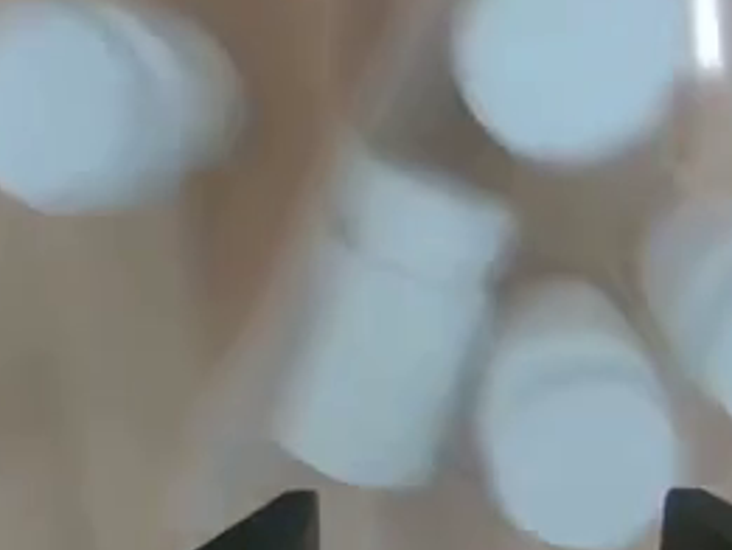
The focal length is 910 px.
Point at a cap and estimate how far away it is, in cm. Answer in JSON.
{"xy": [576, 15], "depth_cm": 14.6}
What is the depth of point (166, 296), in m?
0.245
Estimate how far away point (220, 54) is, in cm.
21.3
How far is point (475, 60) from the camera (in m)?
0.150
